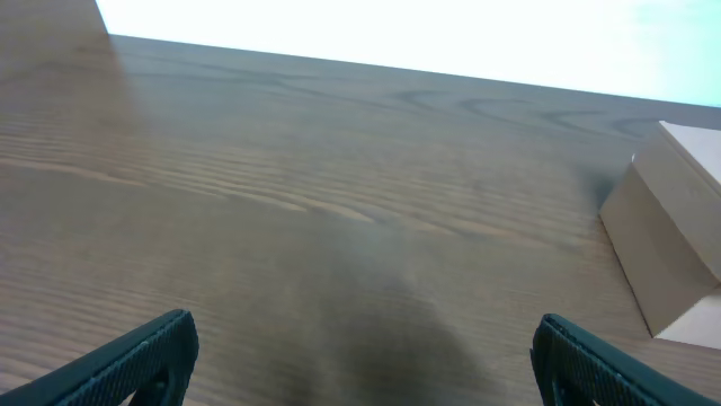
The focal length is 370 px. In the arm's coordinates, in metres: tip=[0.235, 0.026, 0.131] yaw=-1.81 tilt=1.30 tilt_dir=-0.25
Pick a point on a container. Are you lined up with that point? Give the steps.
Container: pixel (676, 230)
Going straight down, the gripper lands: below the picture
Error right in the picture ≈ 0.219 m
Error up in the picture ≈ 0.125 m
Picture right, in the arm's axes = (cos(yaw), sin(yaw)) = (cos(-1.81), sin(-1.81)) = (-0.237, -0.972)
Picture up, in the arm's axes = (-sin(yaw), cos(yaw)) = (0.972, -0.237)
Move = error right × picture right + error up × picture up = 0.219 × (-0.237, -0.972) + 0.125 × (0.972, -0.237) = (0.070, -0.242) m
New position = tip + move = (0.235, 0.026) + (0.070, -0.242) = (0.305, -0.216) m
Distance to move = √(0.070² + (-0.242)²) = 0.252 m
Lined up (within 0.02 m)? 0.252 ≥ 0.02, so no
